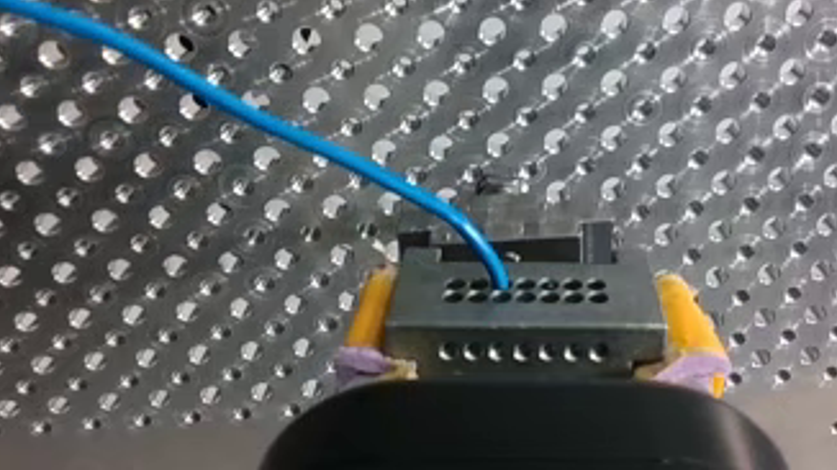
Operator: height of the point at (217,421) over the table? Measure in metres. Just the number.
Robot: 0.000
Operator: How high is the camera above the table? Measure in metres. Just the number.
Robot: 0.248
